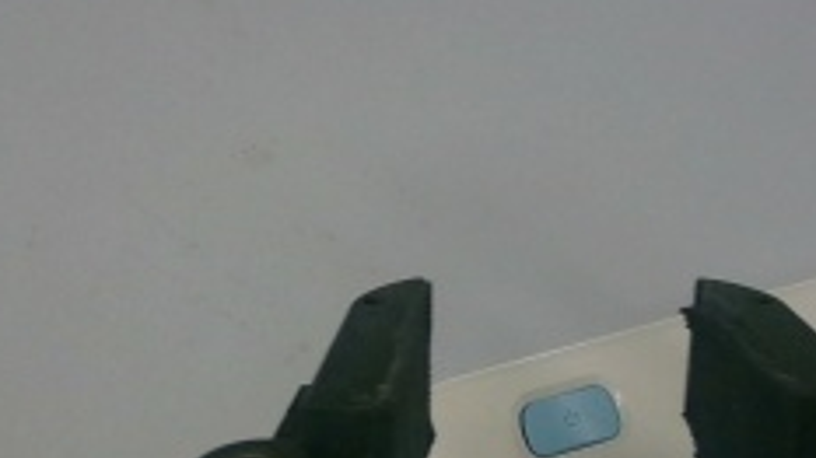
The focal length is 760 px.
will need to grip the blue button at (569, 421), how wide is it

Looks like 1.1 centimetres.

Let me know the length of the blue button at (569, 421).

My estimate is 1.7 centimetres.

